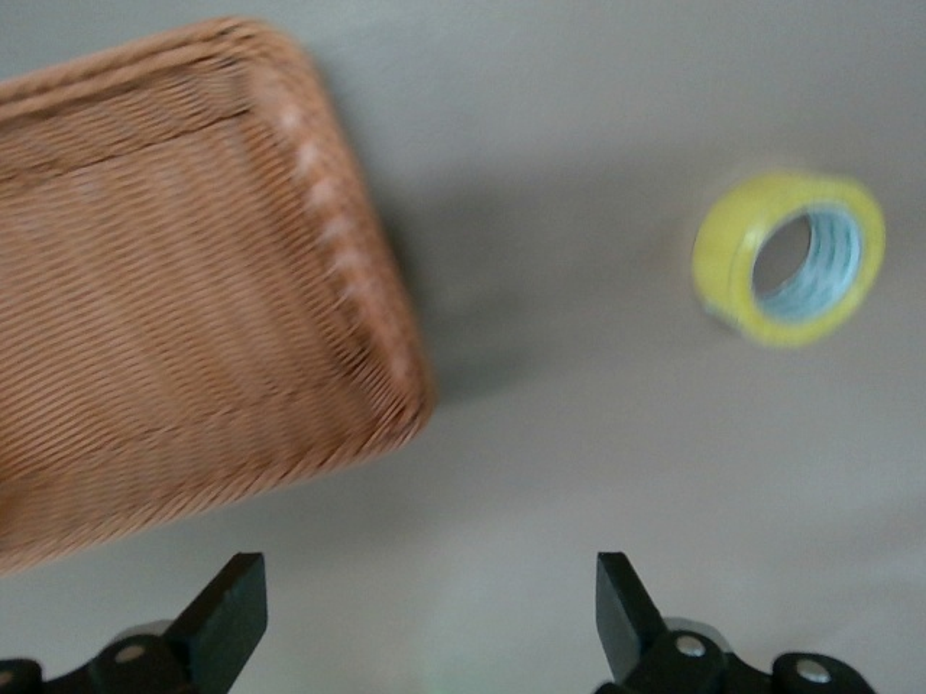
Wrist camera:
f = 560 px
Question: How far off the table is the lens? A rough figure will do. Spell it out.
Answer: Thirty-six centimetres

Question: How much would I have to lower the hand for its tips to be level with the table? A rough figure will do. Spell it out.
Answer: Twenty-four centimetres

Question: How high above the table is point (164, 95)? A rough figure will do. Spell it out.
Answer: Four centimetres

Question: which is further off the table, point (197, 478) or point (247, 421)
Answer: Point (197, 478)

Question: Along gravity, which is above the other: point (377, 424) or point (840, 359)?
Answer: Point (377, 424)

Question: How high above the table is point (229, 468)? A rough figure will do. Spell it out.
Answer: Five centimetres

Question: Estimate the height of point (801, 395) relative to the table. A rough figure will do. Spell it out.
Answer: Zero centimetres

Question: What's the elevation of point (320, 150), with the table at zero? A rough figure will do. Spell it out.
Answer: Six centimetres

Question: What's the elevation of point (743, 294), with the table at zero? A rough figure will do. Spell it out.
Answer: Five centimetres

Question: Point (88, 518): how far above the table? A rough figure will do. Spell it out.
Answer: Five centimetres

